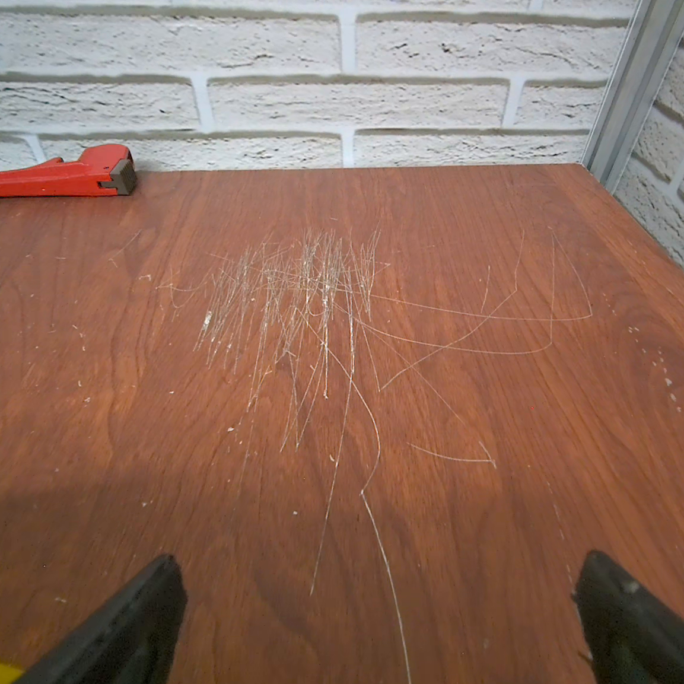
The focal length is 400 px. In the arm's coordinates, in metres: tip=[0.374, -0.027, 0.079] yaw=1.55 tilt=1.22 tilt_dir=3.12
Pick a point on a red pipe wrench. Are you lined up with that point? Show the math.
Red pipe wrench: pixel (17, 182)
Where the gripper would land if it went straight down: (375, 638)
Error right in the picture: about -0.298 m
Error up in the picture: about 0.301 m
Picture right, in the arm's axes = (cos(yaw), sin(yaw)) = (cos(1.55), sin(1.55)) = (0.021, 1.000)
Picture up, in the arm's axes = (-sin(yaw), cos(yaw)) = (-1.000, 0.021)
Move = error right * picture right + error up * picture up = -0.298 * (0.021, 1.000) + 0.301 * (-1.000, 0.021) = (-0.307, -0.292) m
Goal = tip + move = (0.374, -0.027) + (-0.307, -0.292) = (0.067, -0.319) m
Distance to move = sqrt((-0.307)^2 + (-0.292)^2) = 0.424 m
Lined up (within 0.02 m)? 0.424 >= 0.02, so no
